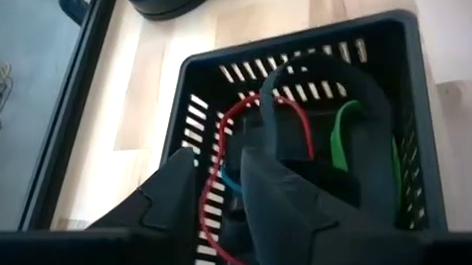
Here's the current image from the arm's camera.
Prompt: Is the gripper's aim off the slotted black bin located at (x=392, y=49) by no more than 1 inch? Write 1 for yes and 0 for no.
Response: 0

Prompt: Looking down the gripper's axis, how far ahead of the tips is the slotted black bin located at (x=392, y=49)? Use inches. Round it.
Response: 2

